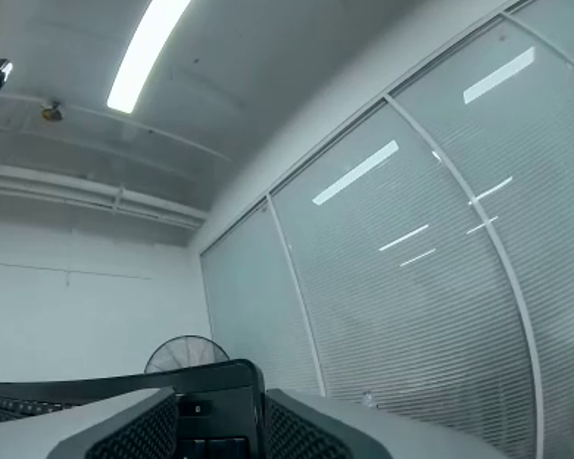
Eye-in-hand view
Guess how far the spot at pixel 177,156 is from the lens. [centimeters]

About 171.6 centimeters.

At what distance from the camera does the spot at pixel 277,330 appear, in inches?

About 39.7 inches.

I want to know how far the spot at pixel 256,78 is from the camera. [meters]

About 1.448 meters.

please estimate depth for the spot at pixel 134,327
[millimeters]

About 1096 millimeters.

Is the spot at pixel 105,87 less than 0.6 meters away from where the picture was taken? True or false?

False.

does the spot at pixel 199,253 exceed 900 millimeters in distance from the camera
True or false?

True.

